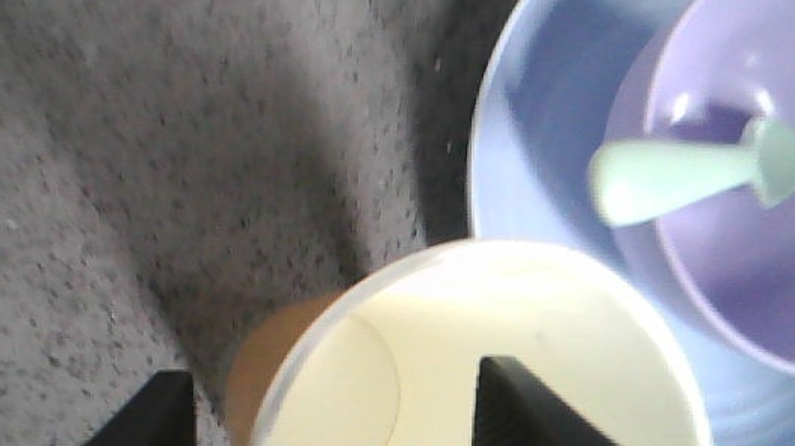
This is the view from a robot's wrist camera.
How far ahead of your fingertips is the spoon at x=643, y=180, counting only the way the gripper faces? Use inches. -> About 3.3 inches.
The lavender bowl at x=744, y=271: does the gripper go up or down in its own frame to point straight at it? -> Down.
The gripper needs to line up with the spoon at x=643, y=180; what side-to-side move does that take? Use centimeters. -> Right by 8.0 centimeters.
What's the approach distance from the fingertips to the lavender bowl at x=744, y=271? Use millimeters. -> About 151 millimeters.
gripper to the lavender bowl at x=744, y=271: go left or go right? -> Right.
